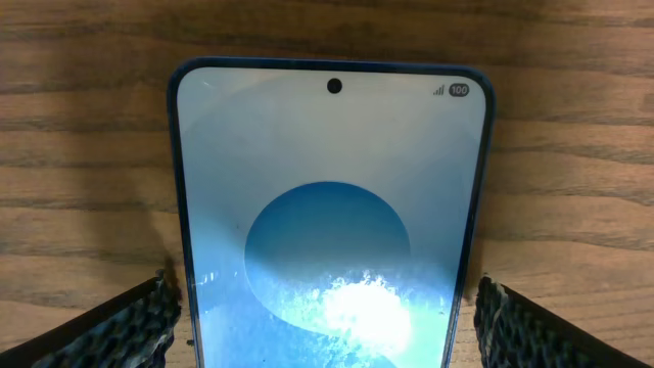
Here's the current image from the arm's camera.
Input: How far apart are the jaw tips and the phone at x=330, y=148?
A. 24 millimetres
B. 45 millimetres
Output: B
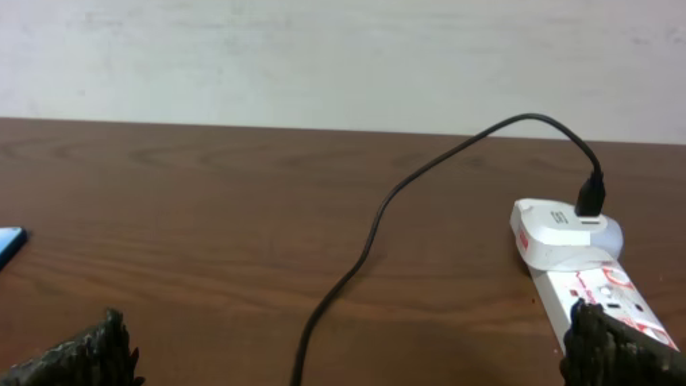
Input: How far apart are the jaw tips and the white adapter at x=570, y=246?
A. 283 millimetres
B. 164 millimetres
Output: A
